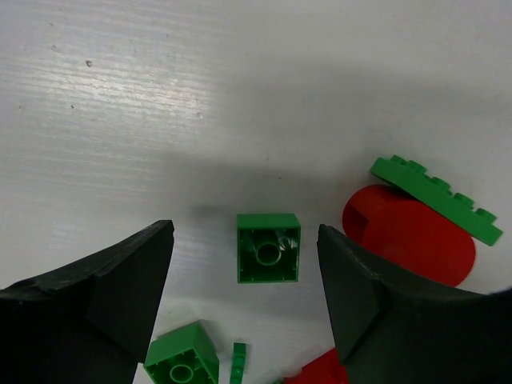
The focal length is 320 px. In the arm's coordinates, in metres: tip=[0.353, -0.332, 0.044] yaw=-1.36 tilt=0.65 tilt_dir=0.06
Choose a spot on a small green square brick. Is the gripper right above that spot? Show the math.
Small green square brick: pixel (270, 247)
Where the gripper would land: (242, 226)
Error right in the picture ≈ 0.015 m
Error up in the picture ≈ -0.013 m
Picture right, in the arm's axes = (cos(yaw), sin(yaw)) = (cos(-1.36), sin(-1.36)) = (0.209, -0.978)
Picture up, in the arm's axes = (-sin(yaw), cos(yaw)) = (0.978, 0.209)
Move = error right × picture right + error up × picture up = 0.015 × (0.209, -0.978) + (-0.013) × (0.978, 0.209) = (-0.010, -0.017) m
Target = tip + move = (0.353, -0.332) + (-0.010, -0.017) = (0.343, -0.349) m
Length of the move = √((-0.010)² + (-0.017)²) = 0.01972 m
Lined up (within 0.02 m)? 0.01972 < 0.02, so yes
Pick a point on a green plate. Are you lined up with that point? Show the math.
Green plate: pixel (436, 199)
Where the gripper would land: (242, 226)
Error right in the picture ≈ 0.090 m
Error up in the picture ≈ 0.015 m
Picture right, in the arm's axes = (cos(yaw), sin(yaw)) = (cos(-1.36), sin(-1.36)) = (0.209, -0.978)
Picture up, in the arm's axes = (-sin(yaw), cos(yaw)) = (0.978, 0.209)
Move = error right × picture right + error up × picture up = 0.090 × (0.209, -0.978) + 0.015 × (0.978, 0.209) = (0.033, -0.085) m
Target = tip + move = (0.353, -0.332) + (0.033, -0.085) = (0.386, -0.417) m
Length of the move = √(0.033² + (-0.085)²) = 0.091 m
Lined up (within 0.02 m)? 0.091 ≥ 0.02, so no
